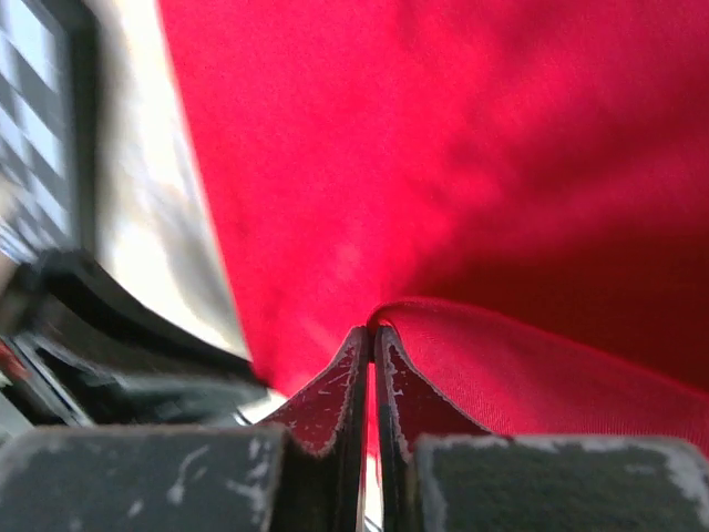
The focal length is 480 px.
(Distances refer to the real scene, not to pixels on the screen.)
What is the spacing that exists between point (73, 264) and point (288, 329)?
10.4cm

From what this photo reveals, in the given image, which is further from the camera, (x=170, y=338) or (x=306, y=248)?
(x=170, y=338)

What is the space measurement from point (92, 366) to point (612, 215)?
20.7 centimetres

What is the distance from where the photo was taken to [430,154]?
142mm

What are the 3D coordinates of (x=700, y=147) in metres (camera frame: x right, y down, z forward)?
(0.074, -0.025, 0.097)

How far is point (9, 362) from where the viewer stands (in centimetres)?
20.4

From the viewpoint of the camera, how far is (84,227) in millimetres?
348

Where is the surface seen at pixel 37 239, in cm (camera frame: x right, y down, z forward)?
(-26.3, -2.2, 41.3)

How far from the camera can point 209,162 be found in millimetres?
208

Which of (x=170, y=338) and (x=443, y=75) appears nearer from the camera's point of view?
(x=443, y=75)

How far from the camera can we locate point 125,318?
0.795 ft

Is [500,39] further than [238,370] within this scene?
No

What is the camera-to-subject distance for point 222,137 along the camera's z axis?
0.640 ft

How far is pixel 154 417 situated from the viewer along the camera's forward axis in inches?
9.83

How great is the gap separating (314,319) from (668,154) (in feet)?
0.50

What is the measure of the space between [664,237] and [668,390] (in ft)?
0.14

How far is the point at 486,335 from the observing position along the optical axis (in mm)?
154

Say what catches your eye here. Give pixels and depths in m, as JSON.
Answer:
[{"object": "napkin", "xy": [538, 166], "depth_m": 0.121}]
